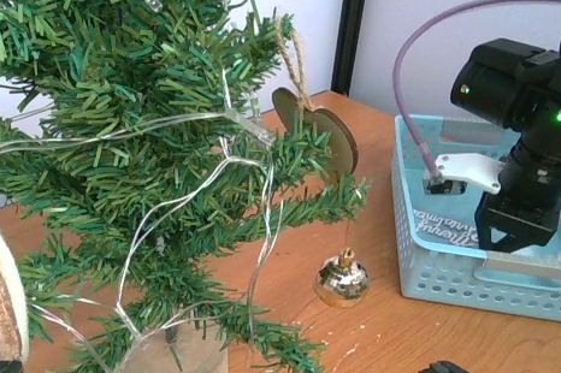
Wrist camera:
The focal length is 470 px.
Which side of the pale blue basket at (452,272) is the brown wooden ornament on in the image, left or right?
left
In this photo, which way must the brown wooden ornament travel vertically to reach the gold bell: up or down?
down
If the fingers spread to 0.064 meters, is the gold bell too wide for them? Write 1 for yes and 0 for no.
0
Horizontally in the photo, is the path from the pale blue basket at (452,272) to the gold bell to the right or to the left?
left
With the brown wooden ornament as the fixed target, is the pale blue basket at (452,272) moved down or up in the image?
up
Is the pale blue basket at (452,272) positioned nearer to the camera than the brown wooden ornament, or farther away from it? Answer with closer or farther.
farther
